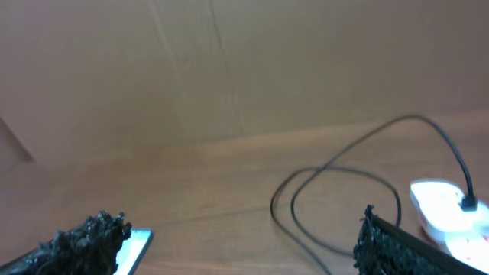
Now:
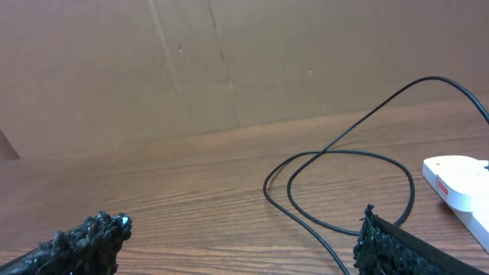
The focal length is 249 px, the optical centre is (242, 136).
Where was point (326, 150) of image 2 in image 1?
[326, 167]
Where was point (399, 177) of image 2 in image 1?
[389, 199]
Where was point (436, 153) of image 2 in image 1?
[423, 175]
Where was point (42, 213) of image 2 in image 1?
[68, 223]
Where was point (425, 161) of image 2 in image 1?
[411, 186]
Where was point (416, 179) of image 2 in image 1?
[403, 202]
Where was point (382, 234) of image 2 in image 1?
on the gripper
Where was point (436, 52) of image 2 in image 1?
[430, 71]
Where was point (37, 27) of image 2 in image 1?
[45, 42]
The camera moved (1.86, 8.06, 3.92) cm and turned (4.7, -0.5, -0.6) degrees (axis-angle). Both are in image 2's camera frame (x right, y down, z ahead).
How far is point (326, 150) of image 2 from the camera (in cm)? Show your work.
In image 1: (326, 167)
Lens distortion: small
Corrected for the turn = (326, 167) rotated by (-4.7, 0.5, 0.6) degrees = (329, 189)
Shift in y = 189 - 150 = 39 px
Pixels from centre = 189 - 136 = 53 px
Depth = (focal length * move down - pixels from centre * move ahead) / shift = (249 * 8.06 - 53 * 3.92) / 39 = (2006.94 - 207.76) / 39 = 1799.18 / 39 = 46.1 cm
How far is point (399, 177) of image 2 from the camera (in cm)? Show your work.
In image 1: (389, 199)
Lens distortion: small
Corrected for the turn = (389, 199) rotated by (-4.7, 0.5, 0.6) degrees = (395, 223)
Shift in y = 223 - 177 = 46 px
Pixels from centre = 223 - 136 = 87 px
Depth = (focal length * move down - pixels from centre * move ahead) / shift = (249 * 8.06 - 87 * 3.92) / 46 = (2006.94 - 341.04) / 46 = 1665.9 / 46 = 36.2 cm
